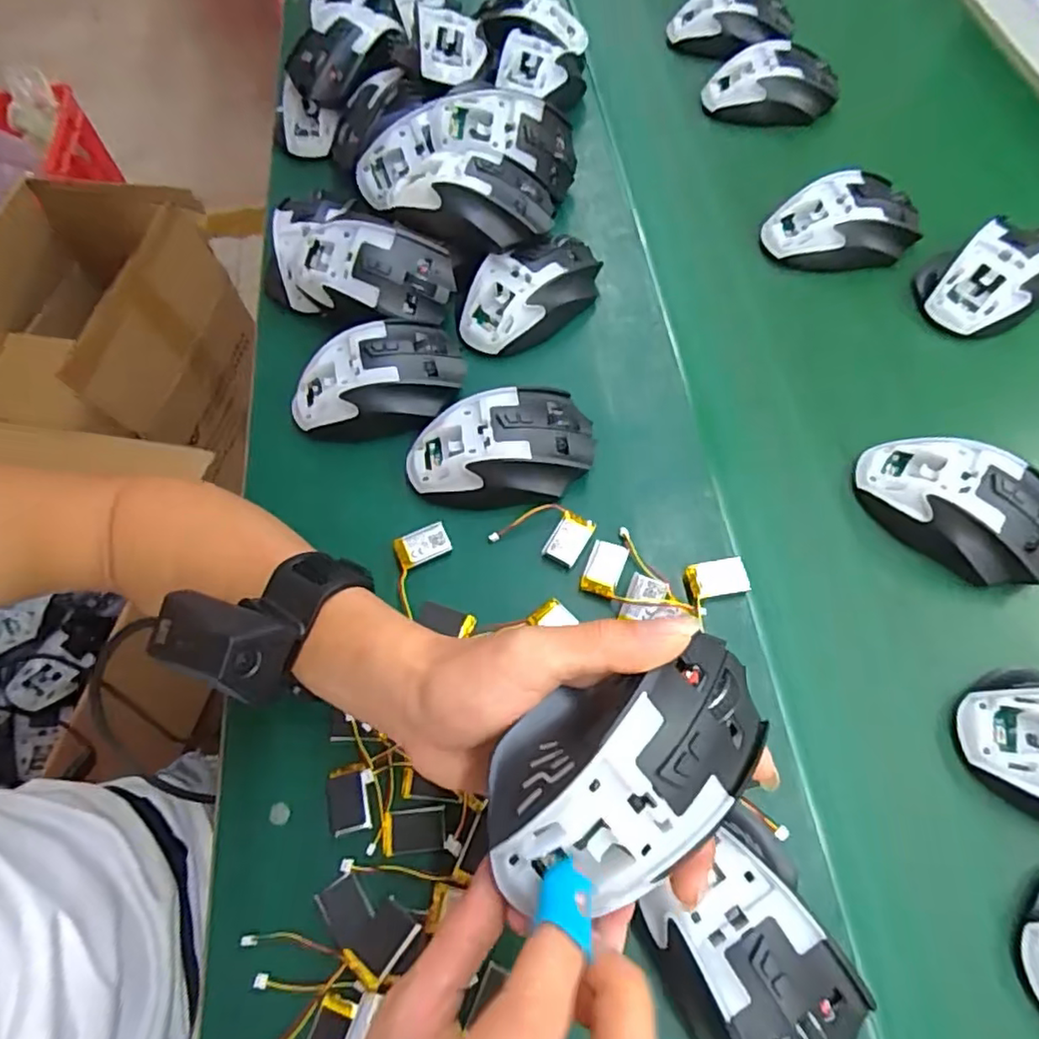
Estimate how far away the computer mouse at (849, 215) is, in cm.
47.7
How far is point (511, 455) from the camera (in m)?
0.378
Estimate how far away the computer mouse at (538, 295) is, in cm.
45.3
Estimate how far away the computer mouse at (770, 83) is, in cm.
55.6
